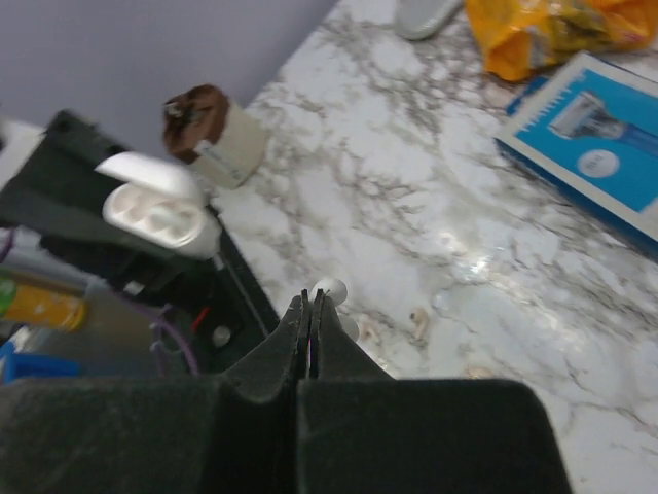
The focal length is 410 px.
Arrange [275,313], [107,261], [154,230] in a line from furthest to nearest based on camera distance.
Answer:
1. [275,313]
2. [107,261]
3. [154,230]

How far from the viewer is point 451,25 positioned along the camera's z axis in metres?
0.53

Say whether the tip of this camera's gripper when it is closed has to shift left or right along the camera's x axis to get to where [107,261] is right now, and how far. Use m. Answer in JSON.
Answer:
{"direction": "left", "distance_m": 0.141}

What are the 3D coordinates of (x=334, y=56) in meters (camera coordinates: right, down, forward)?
(0.005, -0.308, 0.641)

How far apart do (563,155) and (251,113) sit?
0.52 metres

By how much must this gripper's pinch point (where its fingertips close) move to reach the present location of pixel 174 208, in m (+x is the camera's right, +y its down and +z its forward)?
(-0.069, -0.039, 0.043)

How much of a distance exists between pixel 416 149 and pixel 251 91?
0.39 meters

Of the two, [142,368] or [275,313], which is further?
[142,368]

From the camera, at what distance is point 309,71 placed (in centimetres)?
66.2

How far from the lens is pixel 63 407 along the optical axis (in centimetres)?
3.3

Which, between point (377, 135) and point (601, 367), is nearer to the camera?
point (601, 367)

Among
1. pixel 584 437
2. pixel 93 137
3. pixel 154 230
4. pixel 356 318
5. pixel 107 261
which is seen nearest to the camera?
pixel 154 230

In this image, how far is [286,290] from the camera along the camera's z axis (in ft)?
1.70

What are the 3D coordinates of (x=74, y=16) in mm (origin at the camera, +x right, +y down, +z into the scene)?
(-354, -319, 549)

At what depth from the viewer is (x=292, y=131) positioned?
62.8 centimetres

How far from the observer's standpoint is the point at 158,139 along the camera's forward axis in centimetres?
70.8

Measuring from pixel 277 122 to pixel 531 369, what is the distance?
20.17 inches

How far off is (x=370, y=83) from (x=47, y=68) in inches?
18.11

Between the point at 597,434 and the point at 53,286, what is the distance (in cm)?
83.7

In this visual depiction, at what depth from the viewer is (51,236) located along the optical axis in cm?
22.4

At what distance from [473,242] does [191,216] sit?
0.30 metres

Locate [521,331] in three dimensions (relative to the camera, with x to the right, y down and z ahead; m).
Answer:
(0.168, 0.073, 0.355)

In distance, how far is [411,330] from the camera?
40.9 centimetres

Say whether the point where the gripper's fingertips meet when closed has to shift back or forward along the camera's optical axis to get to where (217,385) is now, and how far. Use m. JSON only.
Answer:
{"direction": "back", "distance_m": 0.111}

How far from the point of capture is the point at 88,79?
601 mm

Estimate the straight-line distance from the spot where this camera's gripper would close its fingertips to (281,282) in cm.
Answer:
38.4
